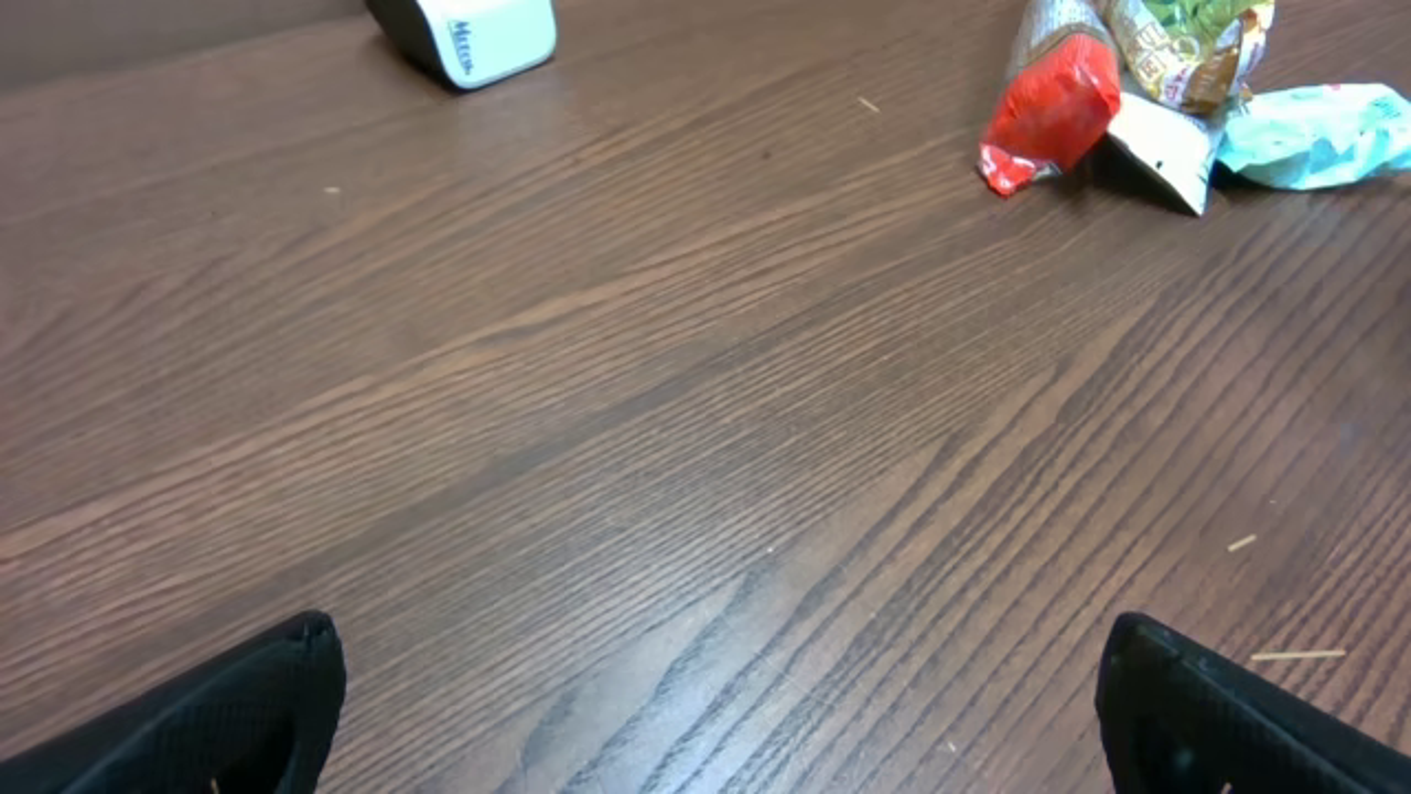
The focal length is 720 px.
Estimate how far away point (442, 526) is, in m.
0.26
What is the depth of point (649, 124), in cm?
44.6
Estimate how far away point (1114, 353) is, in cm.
32.6
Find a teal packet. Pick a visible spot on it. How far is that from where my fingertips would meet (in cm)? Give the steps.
Where the fingertips would meet: pixel (700, 652), depth ≈ 9.5 cm
Teal packet: pixel (1319, 135), depth ≈ 39.4 cm
Forward = object depth - fingertip depth = 39.4 - 9.5 = 29.9 cm
Right of the fingertips ≈ 34.1 cm
Down from the fingertips ≈ -18.0 cm
Distance = √(forward² + right² + down²) = √(29.9² + 34.1² + (-18.0)²) = 48.8 cm
